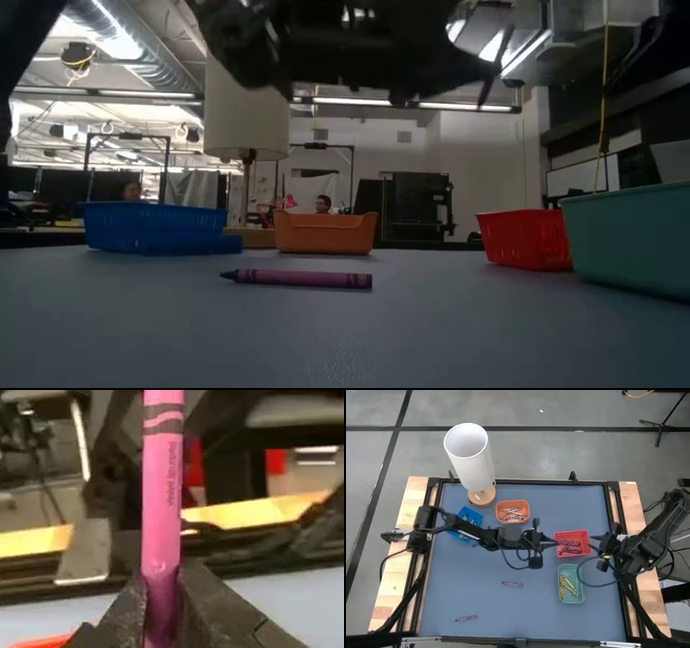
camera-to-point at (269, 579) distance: 441 mm.
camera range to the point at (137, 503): 407 mm.
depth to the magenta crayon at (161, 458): 97 mm.
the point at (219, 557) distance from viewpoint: 451 mm.
